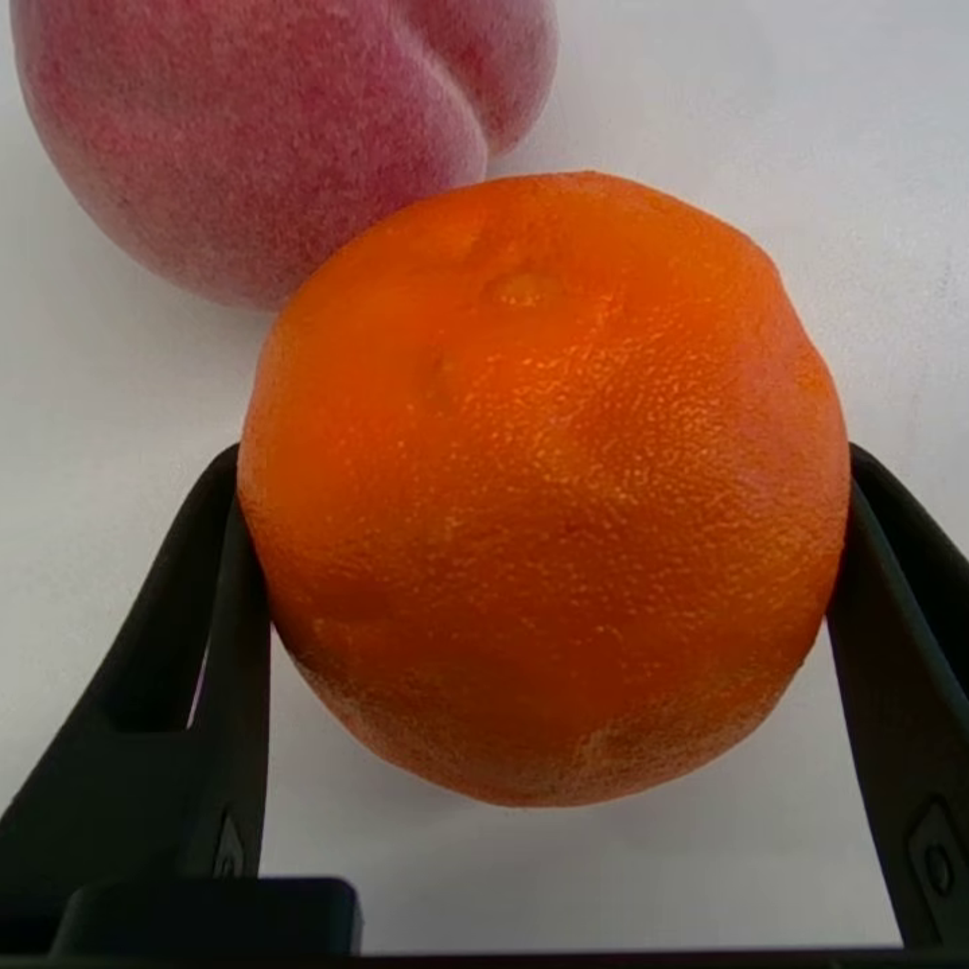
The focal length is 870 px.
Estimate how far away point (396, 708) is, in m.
0.090
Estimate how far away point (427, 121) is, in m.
0.102
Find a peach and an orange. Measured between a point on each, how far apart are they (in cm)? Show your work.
Peach: pixel (252, 123), depth ≈ 9.6 cm
Orange: pixel (545, 452), depth ≈ 7.8 cm
Gap across the image ≈ 4.9 cm
Depth gap = 9.6 − 7.8 = 1.8 cm
Total distance = √(gap across the image² + depth gap²) = √(4.9² + 1.8²) = 5.2 cm
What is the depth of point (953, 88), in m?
0.161
